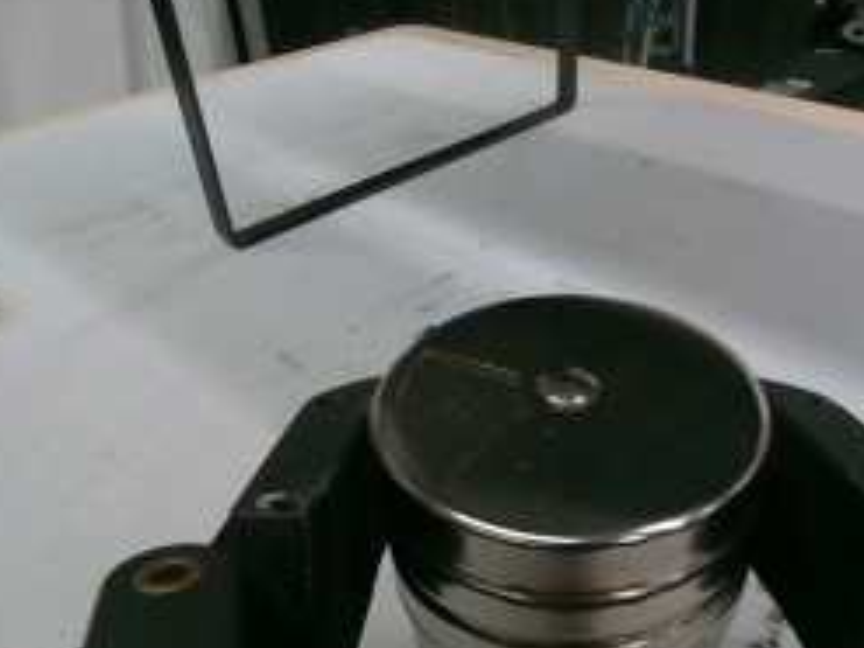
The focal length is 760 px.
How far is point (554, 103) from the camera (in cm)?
38.6
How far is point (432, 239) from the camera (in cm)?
27.9
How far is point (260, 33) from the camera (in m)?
1.753
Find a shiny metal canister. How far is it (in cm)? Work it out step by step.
Position in the image: (571, 425)
Edge pixels: (397, 556), (743, 556)
Span in the image = 743 - 397 = 346 px
Real span ≈ 3.5 cm
Distance from the camera = focal length · real span / span in the image = 760 · 3.5 / 346 = 7.7 cm
